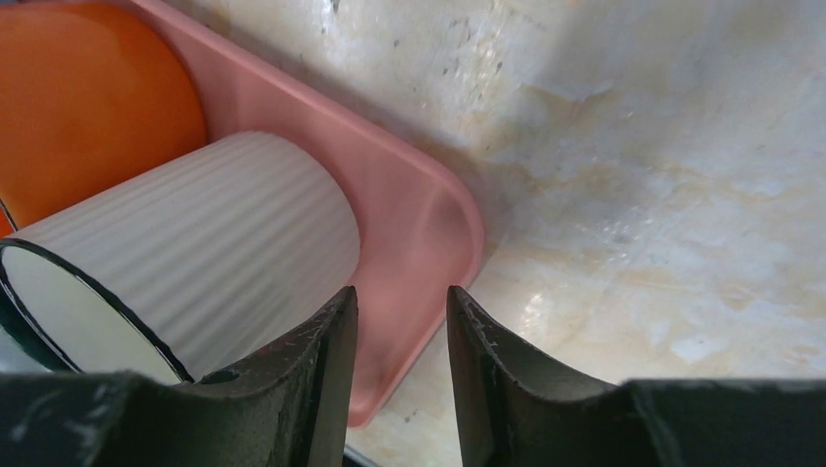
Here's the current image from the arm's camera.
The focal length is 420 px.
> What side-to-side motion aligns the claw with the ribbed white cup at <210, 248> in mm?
58 mm to the left
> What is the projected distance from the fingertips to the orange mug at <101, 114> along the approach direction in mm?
roughly 50 mm
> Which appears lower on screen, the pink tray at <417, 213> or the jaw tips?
the jaw tips
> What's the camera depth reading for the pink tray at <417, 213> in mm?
roughly 174 mm
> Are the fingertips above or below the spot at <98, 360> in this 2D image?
above
